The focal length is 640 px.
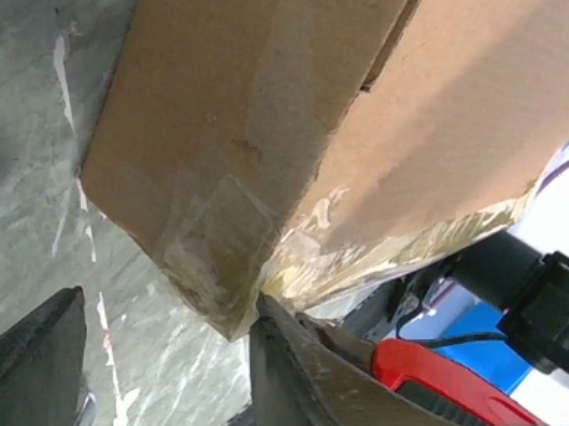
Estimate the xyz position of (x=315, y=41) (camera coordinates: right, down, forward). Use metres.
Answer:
(0.006, -0.034, 0.128)

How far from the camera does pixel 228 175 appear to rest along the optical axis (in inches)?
5.66

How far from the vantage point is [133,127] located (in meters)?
0.16

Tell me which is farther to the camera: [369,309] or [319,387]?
[369,309]

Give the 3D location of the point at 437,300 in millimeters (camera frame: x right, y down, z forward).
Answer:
(138, 81, 610)

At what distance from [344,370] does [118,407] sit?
0.678 ft

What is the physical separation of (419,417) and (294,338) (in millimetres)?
33

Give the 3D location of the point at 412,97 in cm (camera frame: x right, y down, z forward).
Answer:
(2.8, -2.6, 15.0)

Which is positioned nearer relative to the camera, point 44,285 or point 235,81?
point 235,81

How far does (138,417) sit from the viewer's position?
0.979 feet

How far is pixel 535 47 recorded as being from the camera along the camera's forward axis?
19.7 cm

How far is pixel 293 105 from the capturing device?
0.436 ft

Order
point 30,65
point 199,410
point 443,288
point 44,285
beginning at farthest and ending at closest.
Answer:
point 443,288
point 199,410
point 44,285
point 30,65

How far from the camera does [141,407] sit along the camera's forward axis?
29.6 cm

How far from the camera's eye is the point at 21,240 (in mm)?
167

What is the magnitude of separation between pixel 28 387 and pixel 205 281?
6.2 cm

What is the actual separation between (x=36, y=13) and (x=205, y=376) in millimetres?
243

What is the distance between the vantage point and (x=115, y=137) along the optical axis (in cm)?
16.1

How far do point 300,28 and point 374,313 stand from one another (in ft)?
1.41

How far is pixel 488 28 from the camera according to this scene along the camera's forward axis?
16.1 centimetres

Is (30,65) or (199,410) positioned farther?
(199,410)

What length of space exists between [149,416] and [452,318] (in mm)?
415

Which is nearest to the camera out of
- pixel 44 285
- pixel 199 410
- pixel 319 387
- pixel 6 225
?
pixel 319 387
